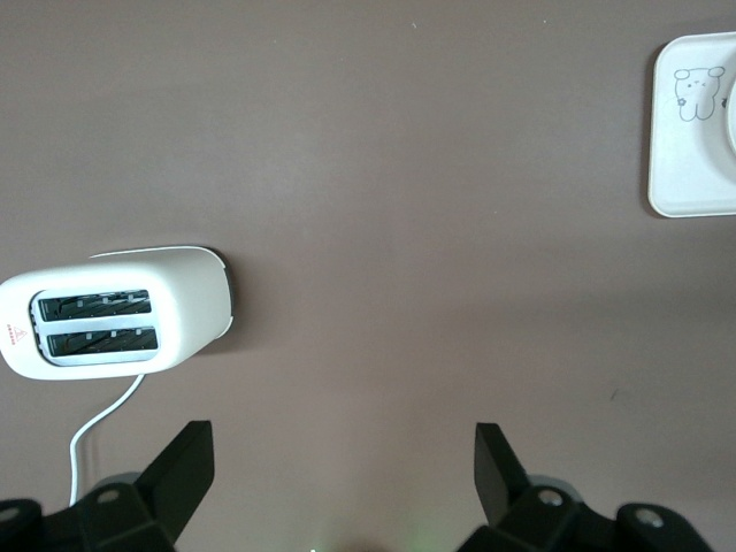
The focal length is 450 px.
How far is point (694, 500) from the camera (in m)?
0.656
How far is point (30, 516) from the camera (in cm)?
10.0
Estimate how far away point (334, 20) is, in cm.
57.0
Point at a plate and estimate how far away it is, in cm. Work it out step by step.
Pixel: (694, 114)
Edge pixels: (692, 36), (692, 215)
Size in the image = 215 - 36 = 179 px
Physical size: about 22.2 cm
Depth = focal length * physical size / size in the image = 450 * 22.2 / 179 = 55.8 cm
